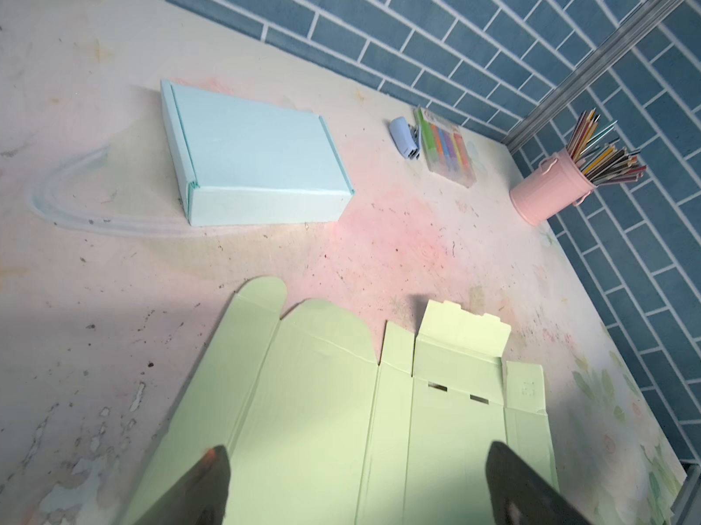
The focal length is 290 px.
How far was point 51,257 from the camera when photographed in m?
0.20

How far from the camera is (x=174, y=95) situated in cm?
25.8

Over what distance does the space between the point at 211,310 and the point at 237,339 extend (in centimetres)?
2.9

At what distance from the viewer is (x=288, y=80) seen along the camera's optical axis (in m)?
0.42

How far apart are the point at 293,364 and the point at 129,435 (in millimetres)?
110

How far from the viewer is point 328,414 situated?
0.23 metres

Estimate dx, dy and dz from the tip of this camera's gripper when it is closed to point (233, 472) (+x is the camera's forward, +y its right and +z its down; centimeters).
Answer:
(9.6, -7.8, 7.1)

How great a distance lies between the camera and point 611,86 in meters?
0.65

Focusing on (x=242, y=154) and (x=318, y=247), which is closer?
(x=242, y=154)

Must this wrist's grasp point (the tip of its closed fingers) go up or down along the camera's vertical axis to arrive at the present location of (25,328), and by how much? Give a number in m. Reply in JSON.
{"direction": "up", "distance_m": 0.022}

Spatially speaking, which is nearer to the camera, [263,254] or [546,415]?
[263,254]

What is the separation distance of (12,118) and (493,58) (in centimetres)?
69.6

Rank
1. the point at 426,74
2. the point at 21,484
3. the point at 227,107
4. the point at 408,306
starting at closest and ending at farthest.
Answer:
the point at 21,484 < the point at 227,107 < the point at 408,306 < the point at 426,74

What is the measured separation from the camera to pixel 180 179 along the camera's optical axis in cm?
24.6

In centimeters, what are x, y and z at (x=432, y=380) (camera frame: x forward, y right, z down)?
(30.1, 8.6, 11.7)

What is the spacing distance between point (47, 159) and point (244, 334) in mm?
186

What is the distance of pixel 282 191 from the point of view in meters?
0.27

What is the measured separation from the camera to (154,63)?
32.2 centimetres

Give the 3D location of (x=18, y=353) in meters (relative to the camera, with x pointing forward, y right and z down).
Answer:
(0.168, -0.189, 0.048)

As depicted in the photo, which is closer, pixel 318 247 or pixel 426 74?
pixel 318 247

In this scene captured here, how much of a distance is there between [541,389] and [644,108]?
607 mm

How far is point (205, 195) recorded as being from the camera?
234mm

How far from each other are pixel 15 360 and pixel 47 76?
22.2 centimetres

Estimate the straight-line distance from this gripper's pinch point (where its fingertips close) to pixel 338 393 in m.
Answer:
0.16

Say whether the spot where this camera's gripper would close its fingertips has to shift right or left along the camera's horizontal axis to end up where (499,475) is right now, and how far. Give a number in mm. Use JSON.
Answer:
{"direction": "right", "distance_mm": 41}

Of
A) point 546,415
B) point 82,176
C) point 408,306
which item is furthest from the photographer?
point 546,415

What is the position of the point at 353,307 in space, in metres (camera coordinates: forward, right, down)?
(0.295, 0.003, 0.044)
